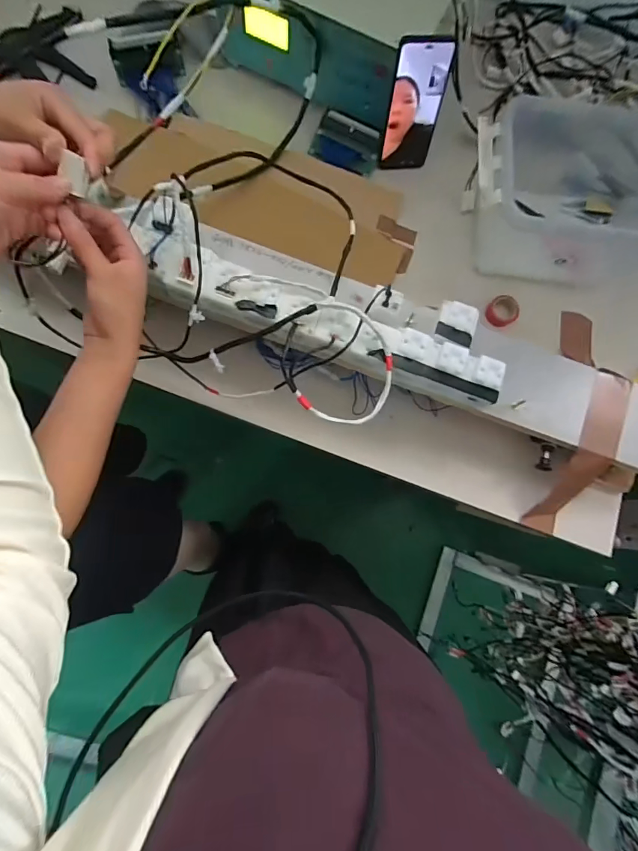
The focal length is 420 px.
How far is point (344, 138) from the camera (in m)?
0.667
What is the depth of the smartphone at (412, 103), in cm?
61.4
